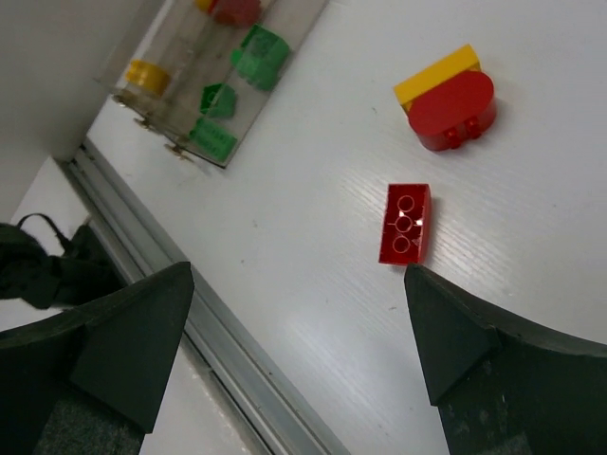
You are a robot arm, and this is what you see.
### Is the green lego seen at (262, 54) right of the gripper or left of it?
left

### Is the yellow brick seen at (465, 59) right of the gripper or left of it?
right

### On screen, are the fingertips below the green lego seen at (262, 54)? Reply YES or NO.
YES

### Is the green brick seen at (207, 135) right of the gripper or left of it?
left

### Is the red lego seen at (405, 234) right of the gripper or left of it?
right

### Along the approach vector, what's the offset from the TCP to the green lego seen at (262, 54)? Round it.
~29 centimeters

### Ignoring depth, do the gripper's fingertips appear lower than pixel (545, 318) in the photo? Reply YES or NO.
NO

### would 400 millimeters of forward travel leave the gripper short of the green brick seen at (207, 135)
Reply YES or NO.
NO

